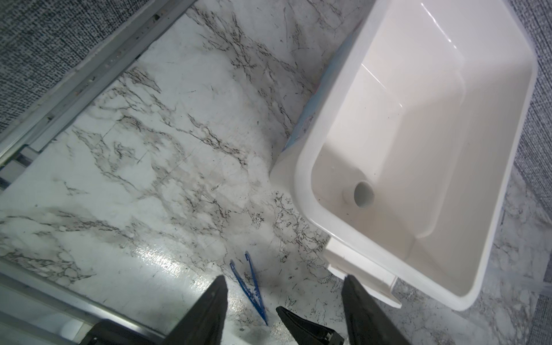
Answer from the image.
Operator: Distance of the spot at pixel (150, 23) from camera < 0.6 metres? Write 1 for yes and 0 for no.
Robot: 1
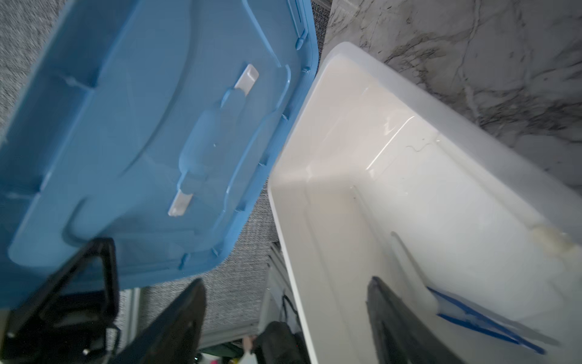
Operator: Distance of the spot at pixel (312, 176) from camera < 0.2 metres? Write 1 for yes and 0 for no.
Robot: 0
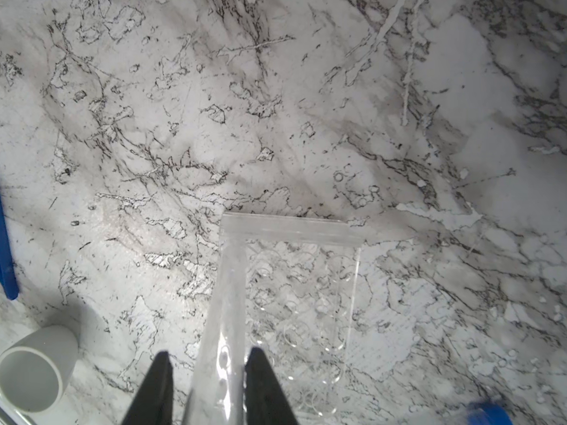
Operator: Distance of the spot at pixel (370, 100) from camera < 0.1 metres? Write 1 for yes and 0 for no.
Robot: 0
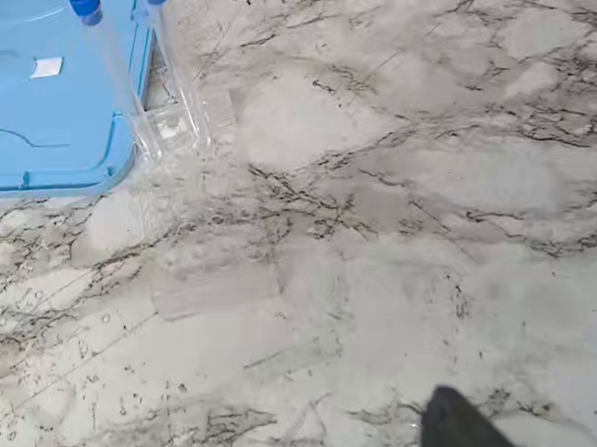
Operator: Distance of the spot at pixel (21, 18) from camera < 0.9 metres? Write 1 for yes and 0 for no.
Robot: 1
